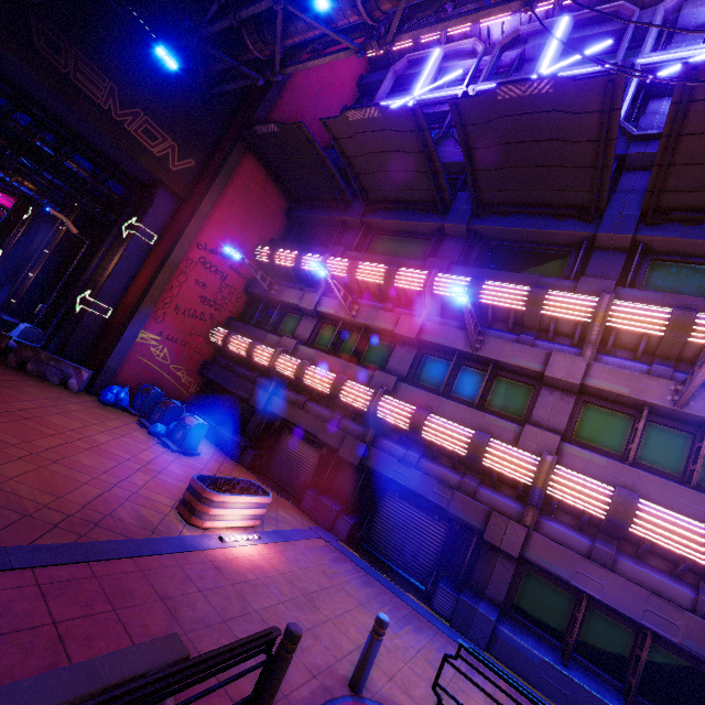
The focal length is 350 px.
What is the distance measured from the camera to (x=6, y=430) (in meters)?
8.02

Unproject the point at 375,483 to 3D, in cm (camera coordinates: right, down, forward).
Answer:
(74, 425, 1148)

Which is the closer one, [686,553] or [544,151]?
[686,553]

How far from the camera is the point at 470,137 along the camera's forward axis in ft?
34.9

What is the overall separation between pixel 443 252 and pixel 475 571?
1059 centimetres

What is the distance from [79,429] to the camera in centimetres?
1005

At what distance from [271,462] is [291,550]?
5.53 metres

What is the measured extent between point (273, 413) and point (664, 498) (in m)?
12.0

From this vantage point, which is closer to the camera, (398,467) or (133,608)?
(133,608)

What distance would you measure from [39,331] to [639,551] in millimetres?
23022

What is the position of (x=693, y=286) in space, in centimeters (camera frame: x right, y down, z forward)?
(936, -180, 968)

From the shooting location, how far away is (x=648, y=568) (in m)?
7.85

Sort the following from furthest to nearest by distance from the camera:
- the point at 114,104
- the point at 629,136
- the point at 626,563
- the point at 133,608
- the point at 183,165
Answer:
the point at 183,165, the point at 114,104, the point at 629,136, the point at 626,563, the point at 133,608

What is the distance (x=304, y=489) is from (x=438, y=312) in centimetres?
808

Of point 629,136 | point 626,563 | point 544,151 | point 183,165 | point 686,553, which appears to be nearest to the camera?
point 686,553

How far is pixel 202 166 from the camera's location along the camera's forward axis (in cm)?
1673

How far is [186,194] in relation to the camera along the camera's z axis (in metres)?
16.3

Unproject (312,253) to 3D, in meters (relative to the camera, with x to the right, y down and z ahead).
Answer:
(-1.90, -4.66, 16.66)

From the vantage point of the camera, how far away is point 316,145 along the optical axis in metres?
14.1

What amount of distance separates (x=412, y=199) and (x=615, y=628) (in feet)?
47.4

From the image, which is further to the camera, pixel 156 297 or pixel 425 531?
pixel 156 297

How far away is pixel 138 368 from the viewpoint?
15055 mm

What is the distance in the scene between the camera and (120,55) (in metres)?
13.4
